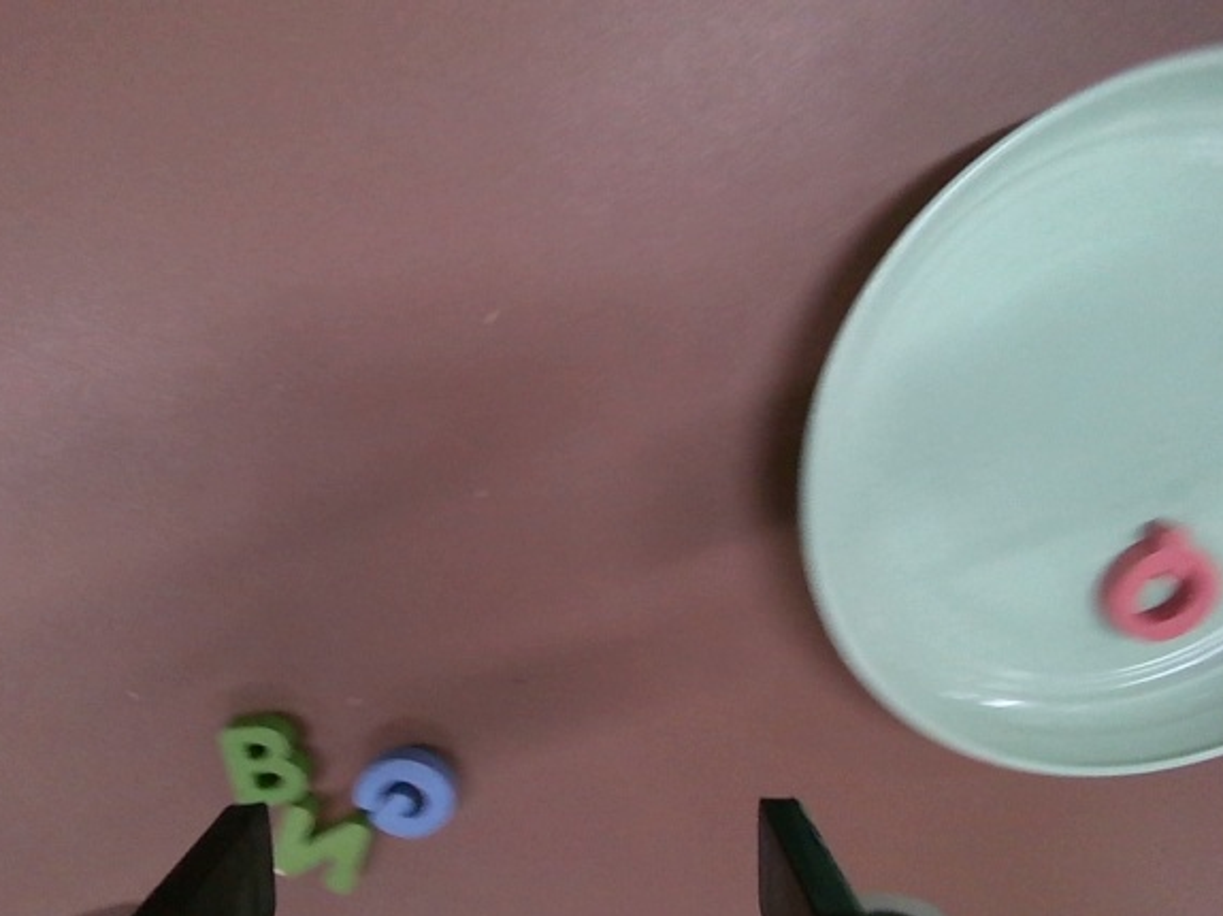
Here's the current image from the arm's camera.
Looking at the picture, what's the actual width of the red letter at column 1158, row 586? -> 33 millimeters wide.
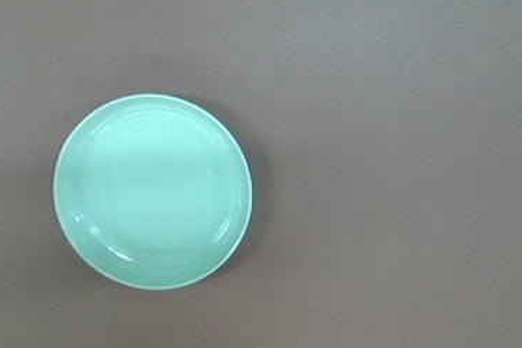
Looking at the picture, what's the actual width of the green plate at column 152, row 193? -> 198 millimeters wide.
